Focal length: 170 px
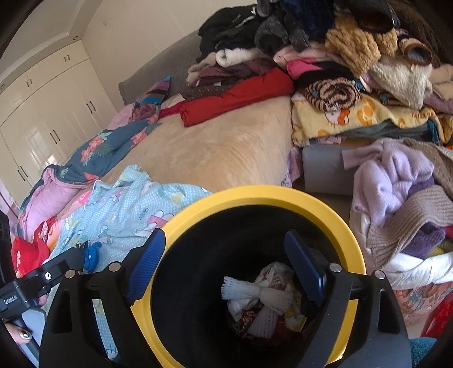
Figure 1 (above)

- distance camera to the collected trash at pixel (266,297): 0.27 m
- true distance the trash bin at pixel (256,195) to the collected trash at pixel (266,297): 0.20 m
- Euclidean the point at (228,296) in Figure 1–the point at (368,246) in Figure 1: 0.29 m
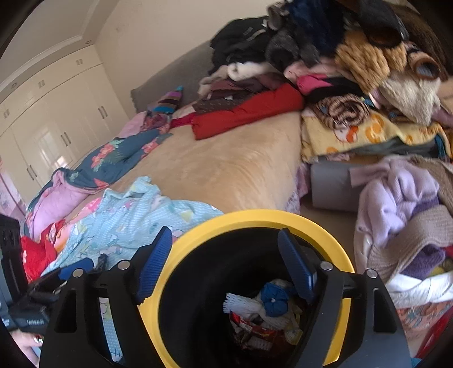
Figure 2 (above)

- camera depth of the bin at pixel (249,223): 0.25 m
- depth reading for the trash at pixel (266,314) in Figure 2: 0.26 m
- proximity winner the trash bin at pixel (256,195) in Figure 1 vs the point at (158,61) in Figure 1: The trash bin at pixel (256,195) in Figure 1
